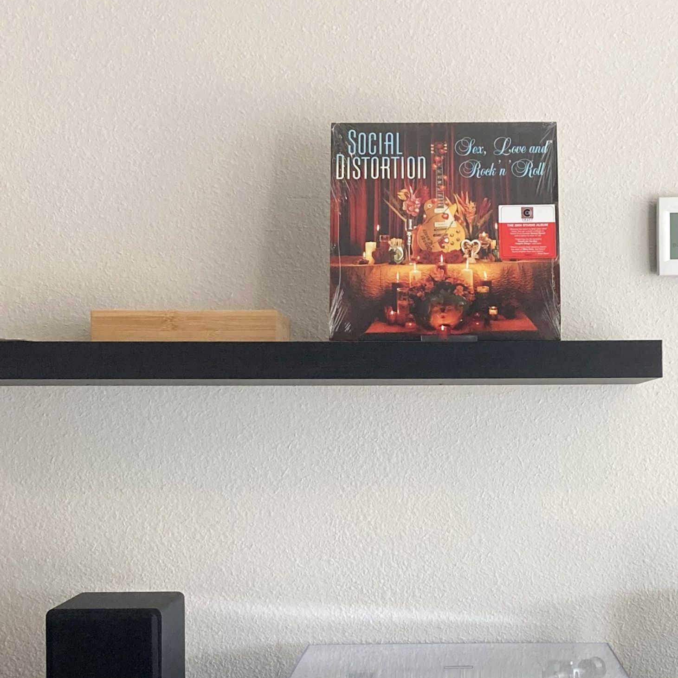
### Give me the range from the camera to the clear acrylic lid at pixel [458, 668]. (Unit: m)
1.78 metres

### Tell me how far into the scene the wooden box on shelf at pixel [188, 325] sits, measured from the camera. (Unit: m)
1.78 metres

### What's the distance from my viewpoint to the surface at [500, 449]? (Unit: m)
1.94 metres

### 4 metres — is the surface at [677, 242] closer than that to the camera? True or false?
true

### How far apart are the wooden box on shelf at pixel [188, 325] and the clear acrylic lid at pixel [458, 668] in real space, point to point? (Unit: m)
0.57 metres

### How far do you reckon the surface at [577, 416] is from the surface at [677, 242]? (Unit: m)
0.28 metres

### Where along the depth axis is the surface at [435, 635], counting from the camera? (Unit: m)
1.94 metres

